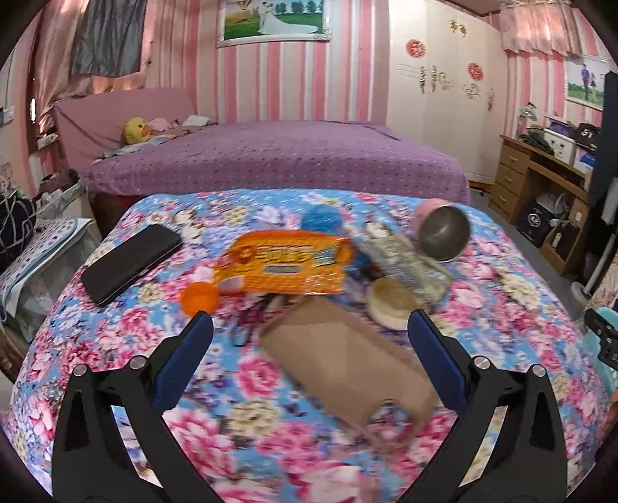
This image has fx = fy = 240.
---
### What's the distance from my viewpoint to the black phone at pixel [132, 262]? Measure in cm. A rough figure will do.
24 cm.

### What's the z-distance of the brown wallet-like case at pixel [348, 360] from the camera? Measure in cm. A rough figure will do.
17 cm.

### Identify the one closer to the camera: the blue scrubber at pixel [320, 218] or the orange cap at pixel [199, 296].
The orange cap.

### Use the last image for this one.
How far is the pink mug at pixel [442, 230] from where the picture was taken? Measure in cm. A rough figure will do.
29 cm.

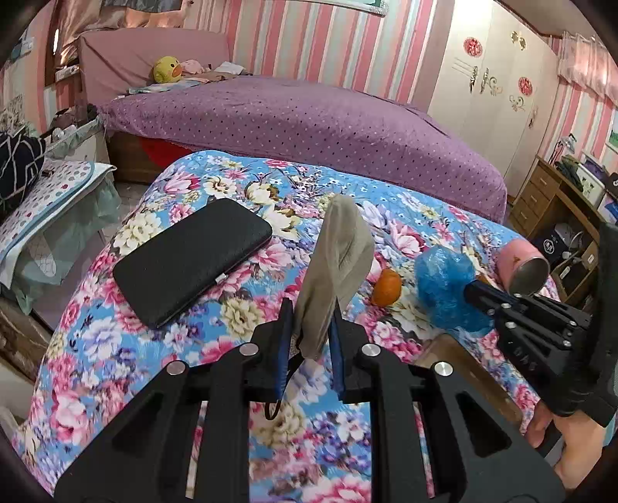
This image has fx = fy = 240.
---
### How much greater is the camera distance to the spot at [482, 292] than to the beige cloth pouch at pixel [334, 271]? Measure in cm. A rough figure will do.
5 cm.

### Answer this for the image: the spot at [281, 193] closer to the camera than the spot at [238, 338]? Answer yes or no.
No.

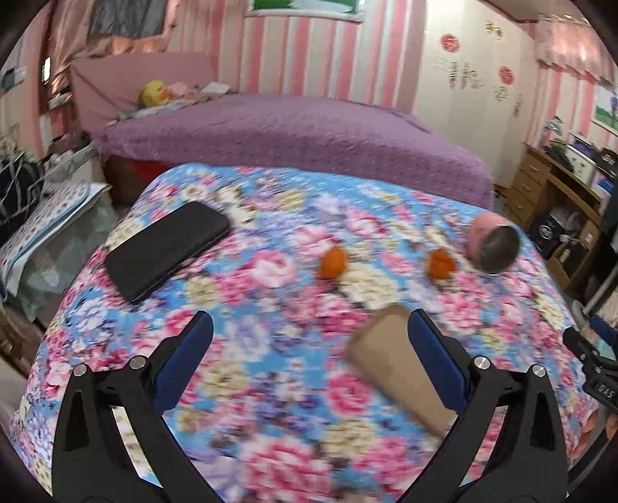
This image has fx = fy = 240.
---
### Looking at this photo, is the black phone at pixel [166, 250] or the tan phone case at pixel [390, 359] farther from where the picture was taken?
The black phone.

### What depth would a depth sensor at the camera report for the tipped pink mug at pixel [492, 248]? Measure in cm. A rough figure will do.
27 cm.

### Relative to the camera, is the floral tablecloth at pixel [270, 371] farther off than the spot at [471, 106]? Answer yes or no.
No.

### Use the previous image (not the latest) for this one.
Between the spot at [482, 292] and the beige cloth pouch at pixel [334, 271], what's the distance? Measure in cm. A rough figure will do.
14 cm.

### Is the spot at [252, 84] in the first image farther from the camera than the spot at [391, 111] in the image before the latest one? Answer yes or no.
Yes.

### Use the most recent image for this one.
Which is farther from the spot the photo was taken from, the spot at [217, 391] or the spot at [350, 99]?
The spot at [350, 99].

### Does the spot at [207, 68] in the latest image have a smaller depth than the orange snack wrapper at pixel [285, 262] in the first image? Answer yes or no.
No.

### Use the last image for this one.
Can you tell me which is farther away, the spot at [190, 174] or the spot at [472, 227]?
The spot at [190, 174].

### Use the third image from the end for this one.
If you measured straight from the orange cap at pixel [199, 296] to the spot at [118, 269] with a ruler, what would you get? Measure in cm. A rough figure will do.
13 cm.

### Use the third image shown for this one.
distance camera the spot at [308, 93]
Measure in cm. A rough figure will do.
234 cm.

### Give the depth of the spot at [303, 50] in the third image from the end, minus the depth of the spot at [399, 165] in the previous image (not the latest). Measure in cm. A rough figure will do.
122 cm.

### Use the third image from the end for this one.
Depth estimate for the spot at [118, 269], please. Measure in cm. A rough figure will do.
22 cm.

